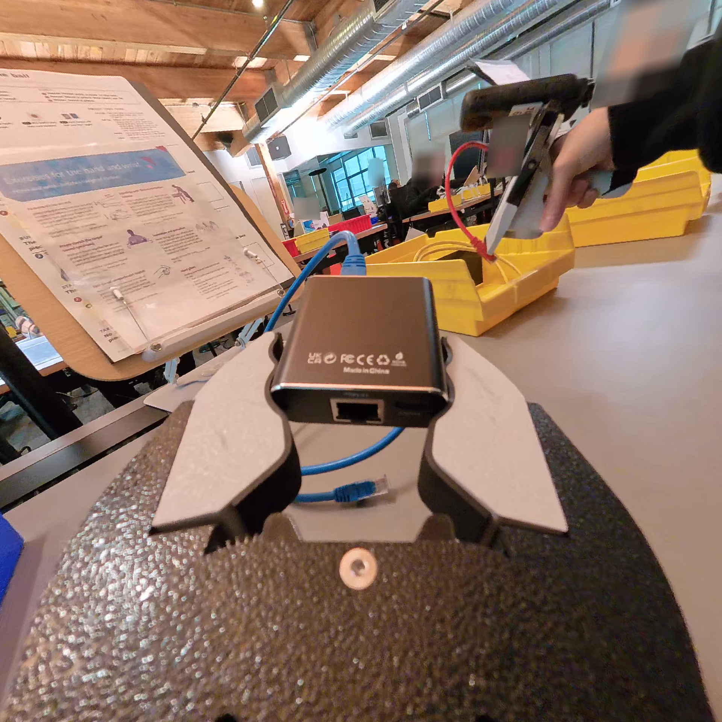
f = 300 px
Looking through the camera, the spot at pixel x=249, y=78 is about 497cm away.
The depth at the spot at pixel x=638, y=120 is 28cm.
The camera is separated from the spot at pixel x=478, y=249 by 37cm.
The spot at pixel x=717, y=118 has a depth from the camera of 25cm.
In this photo, of the spot at pixel x=143, y=19 and the spot at pixel x=327, y=434, the one closer to the camera is the spot at pixel x=327, y=434.
The spot at pixel x=511, y=686 sits 4cm from the camera.
